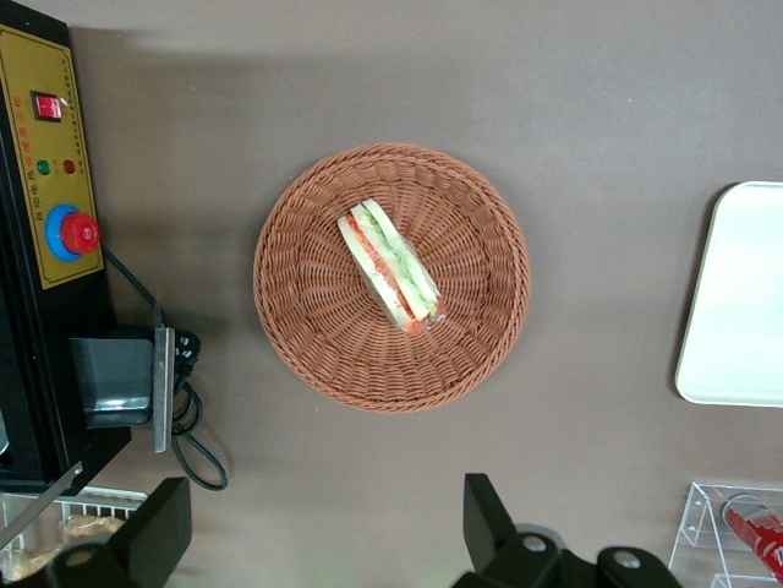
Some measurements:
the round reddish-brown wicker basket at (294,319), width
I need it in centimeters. 29.0 centimeters
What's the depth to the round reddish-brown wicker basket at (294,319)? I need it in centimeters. 54.5 centimeters
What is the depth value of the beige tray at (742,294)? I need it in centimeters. 54.6 centimeters
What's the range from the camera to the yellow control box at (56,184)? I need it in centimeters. 47.2 centimeters
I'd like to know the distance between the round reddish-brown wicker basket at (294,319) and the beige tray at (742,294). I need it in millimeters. 518 millimeters
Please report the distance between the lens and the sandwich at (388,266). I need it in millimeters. 457 millimeters
